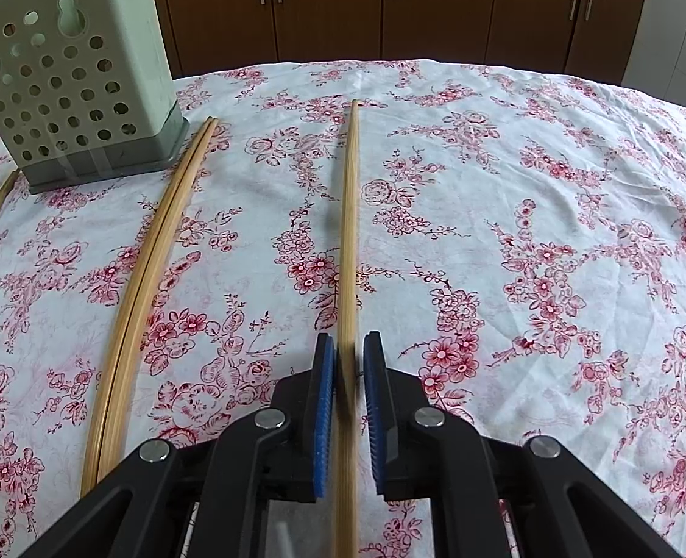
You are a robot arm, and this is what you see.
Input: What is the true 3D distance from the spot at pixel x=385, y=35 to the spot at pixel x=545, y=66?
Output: 68.1cm.
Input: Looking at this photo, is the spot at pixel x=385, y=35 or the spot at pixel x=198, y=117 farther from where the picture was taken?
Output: The spot at pixel x=385, y=35.
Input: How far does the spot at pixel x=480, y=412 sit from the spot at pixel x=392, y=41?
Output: 135.8cm.
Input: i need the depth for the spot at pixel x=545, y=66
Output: 118.8cm.
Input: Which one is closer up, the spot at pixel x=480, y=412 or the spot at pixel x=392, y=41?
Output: The spot at pixel x=480, y=412.
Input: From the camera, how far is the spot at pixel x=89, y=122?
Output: 16.8cm.
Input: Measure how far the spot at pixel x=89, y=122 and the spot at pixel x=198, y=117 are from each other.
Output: 8.6cm.
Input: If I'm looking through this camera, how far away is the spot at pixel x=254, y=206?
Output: 18.0cm.
